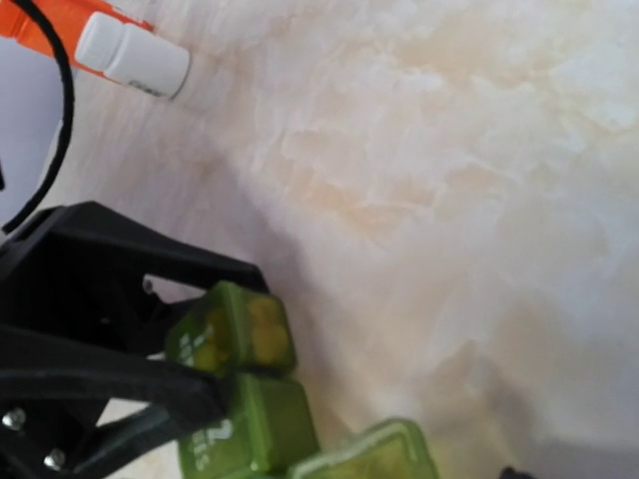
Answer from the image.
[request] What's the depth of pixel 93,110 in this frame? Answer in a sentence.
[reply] The camera is separated from pixel 93,110 by 0.429 m.
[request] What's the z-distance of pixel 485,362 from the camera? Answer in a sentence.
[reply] The range from the camera to pixel 485,362 is 0.109 m.
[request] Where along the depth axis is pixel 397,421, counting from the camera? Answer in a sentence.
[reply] Pixel 397,421 has a depth from the camera of 0.098 m.
